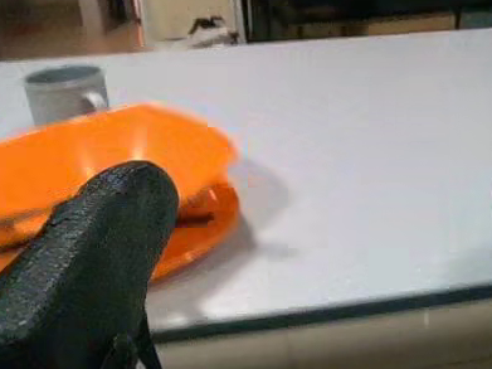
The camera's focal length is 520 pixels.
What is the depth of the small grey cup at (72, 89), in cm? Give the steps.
Real span ≈ 7.3 cm
Edge pixels: (27, 101), (104, 82)
Apparent span = √((104 − 27)² + (101 − 82)²) = 79 px
Depth = focal length × real span ÷ apparent span = 520 × 7.3 ÷ 79 = 48.1 cm
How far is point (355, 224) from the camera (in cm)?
39.6
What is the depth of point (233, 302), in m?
0.326
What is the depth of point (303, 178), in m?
0.464
